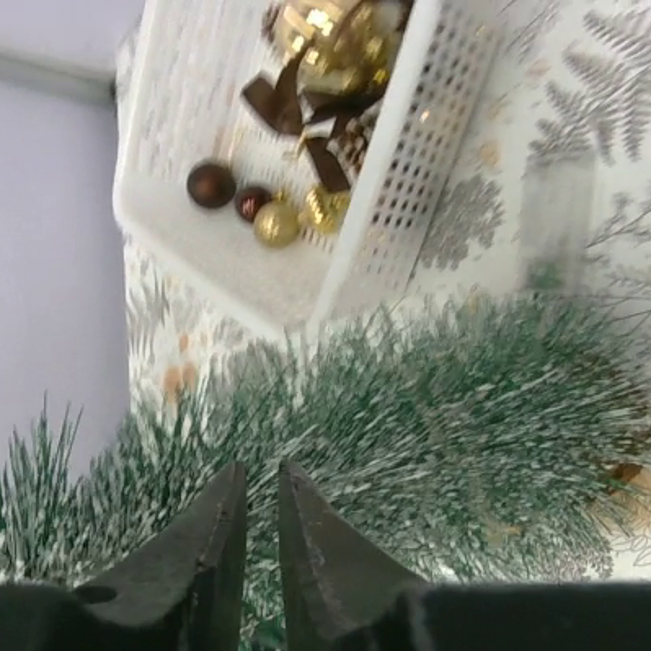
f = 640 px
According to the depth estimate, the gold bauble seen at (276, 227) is 52.5 cm from the camera.
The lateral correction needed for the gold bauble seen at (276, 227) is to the right.
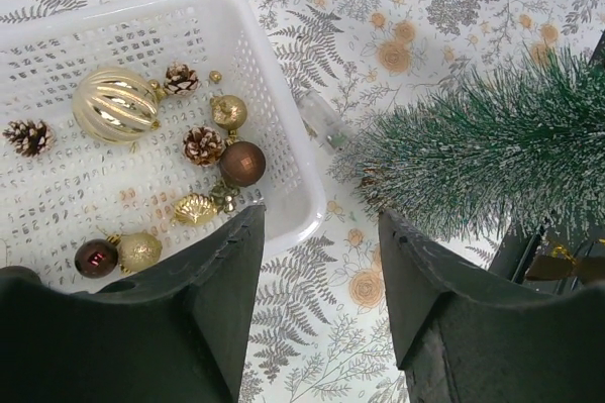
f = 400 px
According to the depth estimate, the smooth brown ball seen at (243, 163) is 39.7 cm from the camera.
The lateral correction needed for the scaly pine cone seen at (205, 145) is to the left.
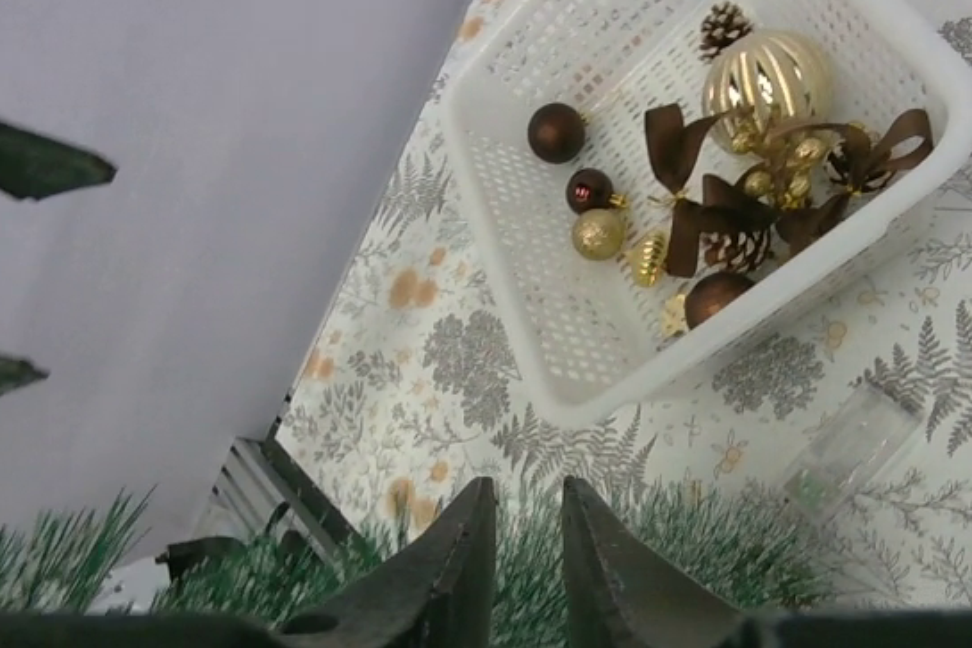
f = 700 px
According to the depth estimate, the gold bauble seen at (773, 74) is 39.3 cm from the camera.
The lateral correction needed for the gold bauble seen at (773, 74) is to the right.
